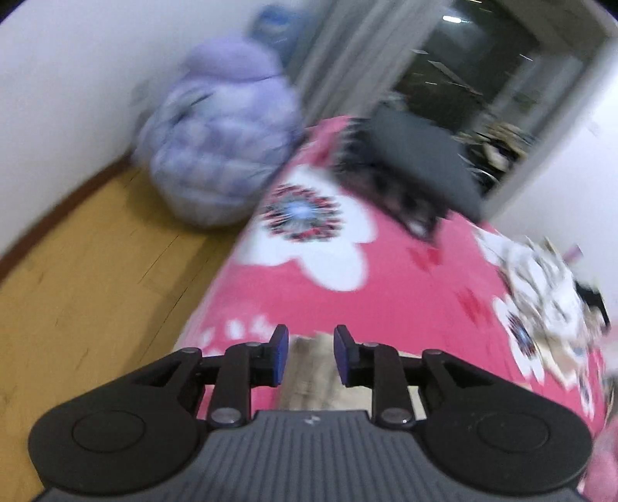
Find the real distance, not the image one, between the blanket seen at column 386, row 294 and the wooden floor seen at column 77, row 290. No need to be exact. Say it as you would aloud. seventy-eight centimetres
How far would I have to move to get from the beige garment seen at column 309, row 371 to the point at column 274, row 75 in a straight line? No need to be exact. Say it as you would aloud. eighty-two centimetres
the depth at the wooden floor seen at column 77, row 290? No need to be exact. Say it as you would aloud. sixty centimetres
